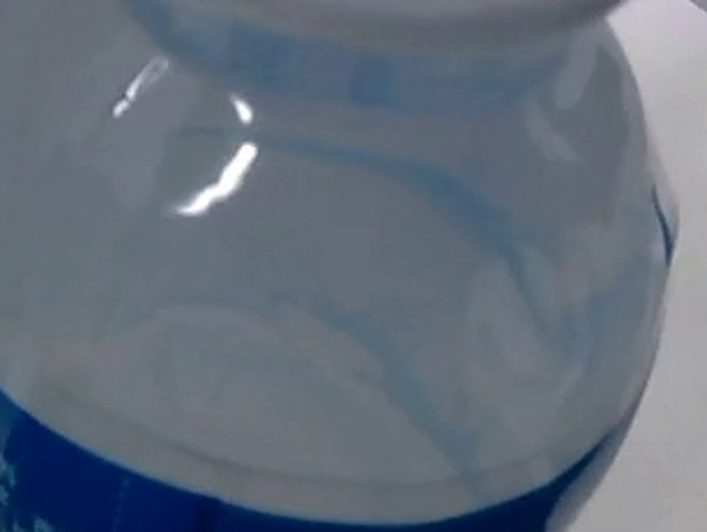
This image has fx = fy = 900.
The spot at (659, 26): more than 20 cm from the lens or not? Answer yes or no. yes
I want to know how far the spot at (685, 461) is from the camera. about 25.3 cm
For this image, determine the depth of the spot at (701, 517). about 24.3 cm
What distance separates the spot at (659, 26) from the spot at (701, 517)? about 22.3 cm
what is distance between the spot at (701, 187) and the spot at (685, 461) about 11.6 cm
Estimate the camera's range to the spot at (701, 187). about 32.9 cm
